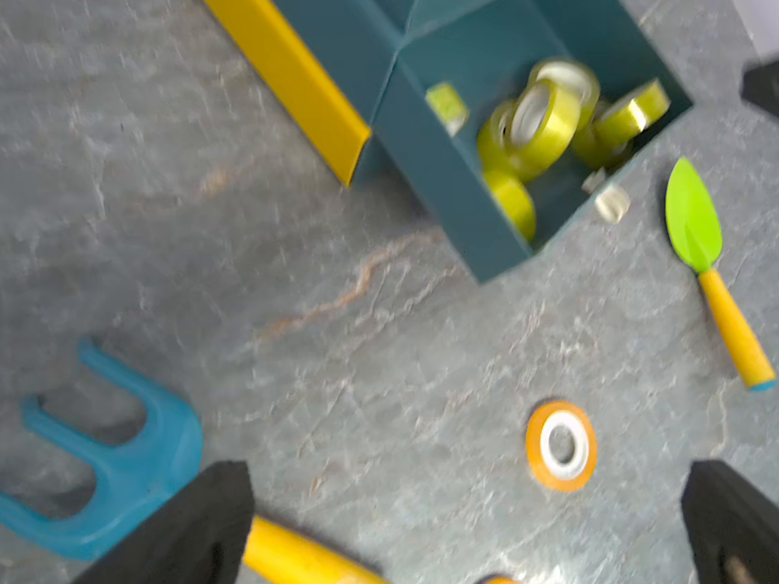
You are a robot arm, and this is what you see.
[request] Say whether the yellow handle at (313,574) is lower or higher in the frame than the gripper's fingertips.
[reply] lower
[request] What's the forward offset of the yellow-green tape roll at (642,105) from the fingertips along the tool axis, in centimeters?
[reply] roughly 22.4 centimetres
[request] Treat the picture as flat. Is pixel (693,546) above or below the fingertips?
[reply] below
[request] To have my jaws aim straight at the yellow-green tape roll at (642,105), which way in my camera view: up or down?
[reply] up
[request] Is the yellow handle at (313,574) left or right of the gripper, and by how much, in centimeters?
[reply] 7.4 centimetres left
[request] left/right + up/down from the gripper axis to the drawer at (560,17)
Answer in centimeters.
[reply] 7.5 centimetres right and 6.1 centimetres up
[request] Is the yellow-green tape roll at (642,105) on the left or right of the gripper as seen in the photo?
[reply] right
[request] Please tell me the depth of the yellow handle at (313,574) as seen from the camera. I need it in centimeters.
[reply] roughly 23.5 centimetres
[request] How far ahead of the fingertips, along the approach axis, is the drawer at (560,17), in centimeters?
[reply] roughly 30.4 centimetres
